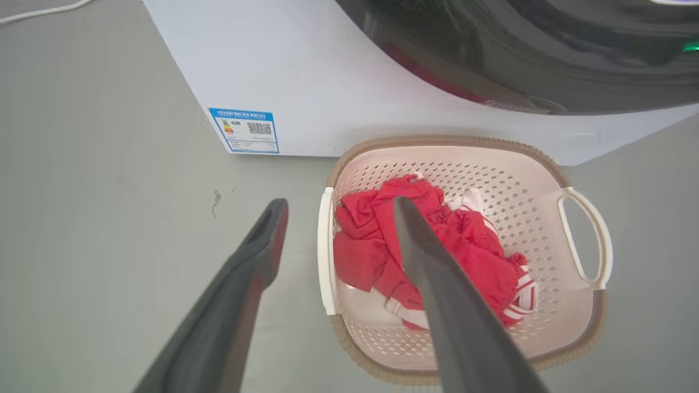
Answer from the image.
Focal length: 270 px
Estimate how far from the lens point (66, 257) is. In millimetres, please. Just the number. 361
Estimate how far from the lens point (329, 132) is. In millimetres, please. Just the number. 350
Estimate how far from the lens point (316, 182) is. In millimetres, please. Just the number. 438
Estimate how far from the lens the basket seen at (491, 180) is. In millimetres, please. Just the number. 395
